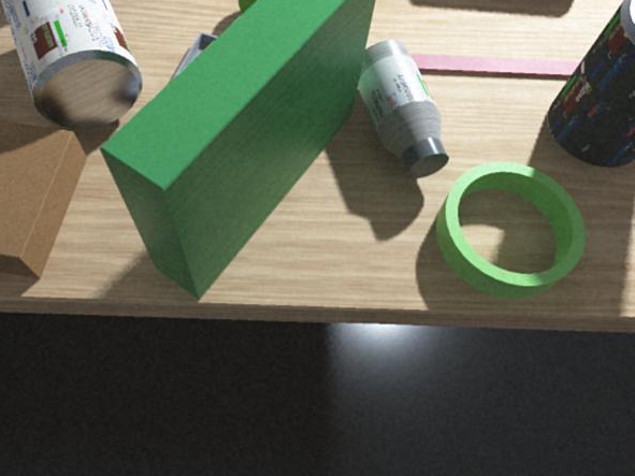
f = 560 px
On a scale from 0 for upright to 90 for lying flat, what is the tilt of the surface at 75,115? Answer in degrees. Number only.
0
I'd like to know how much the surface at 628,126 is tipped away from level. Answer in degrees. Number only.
90
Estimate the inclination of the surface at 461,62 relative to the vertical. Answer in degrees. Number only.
90
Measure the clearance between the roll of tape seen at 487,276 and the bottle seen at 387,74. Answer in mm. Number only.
14
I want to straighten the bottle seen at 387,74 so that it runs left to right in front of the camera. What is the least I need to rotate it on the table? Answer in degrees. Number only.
73
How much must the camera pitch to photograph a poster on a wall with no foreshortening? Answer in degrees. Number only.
64
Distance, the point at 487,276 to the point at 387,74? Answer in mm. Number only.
156
